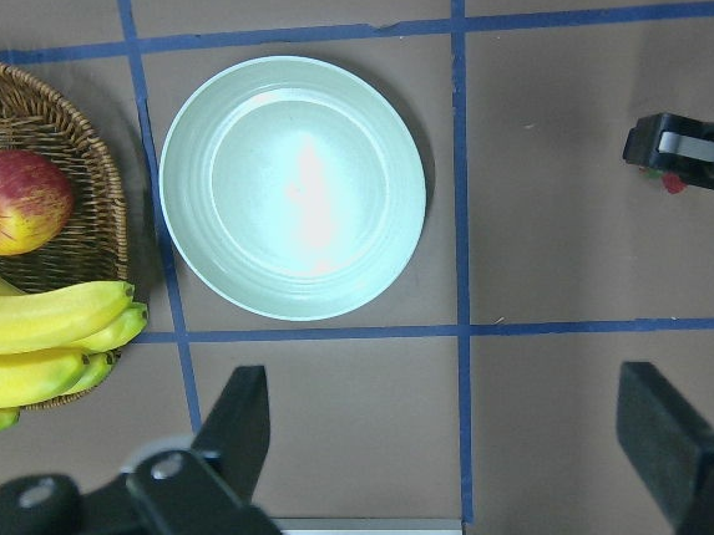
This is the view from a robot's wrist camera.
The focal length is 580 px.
Input: Need depth of the pale mint-green plate from the camera. Reply in plain English.
Output: Looks like 443 mm.
Input: In the real world, how wide is the pale mint-green plate? Reply in plain English.
Output: Maybe 195 mm.
